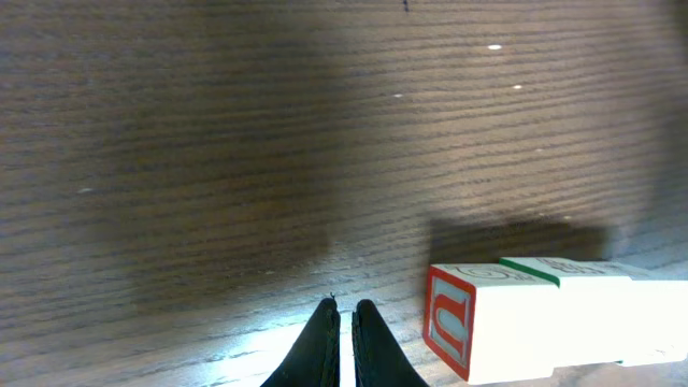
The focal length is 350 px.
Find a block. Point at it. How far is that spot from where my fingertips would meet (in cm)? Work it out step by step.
Where the fingertips would meet: pixel (342, 318), depth ≈ 9.5 cm
Block: pixel (488, 329), depth ≈ 10.3 cm
Forward = object depth - fingertip depth = 10.3 - 9.5 = 0.8 cm
Right of the fingertips ≈ 4.3 cm
Down from the fingertips ≈ 0.6 cm
Distance = √(forward² + right² + down²) = √(0.8² + 4.3² + 0.6²) = 4.4 cm
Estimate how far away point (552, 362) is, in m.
0.109
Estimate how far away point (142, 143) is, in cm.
10.3
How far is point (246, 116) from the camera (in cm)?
11.0
